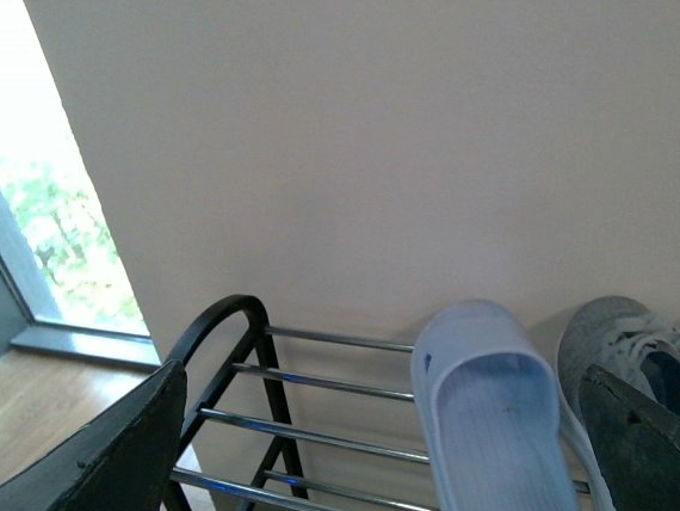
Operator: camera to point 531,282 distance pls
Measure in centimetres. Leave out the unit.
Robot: 41.8
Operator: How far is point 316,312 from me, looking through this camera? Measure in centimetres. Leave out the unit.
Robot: 49.9
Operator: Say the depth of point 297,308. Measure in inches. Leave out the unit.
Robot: 19.9
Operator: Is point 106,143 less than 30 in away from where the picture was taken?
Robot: yep
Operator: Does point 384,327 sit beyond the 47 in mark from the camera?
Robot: nope
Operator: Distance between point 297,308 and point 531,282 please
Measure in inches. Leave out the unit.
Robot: 9.2
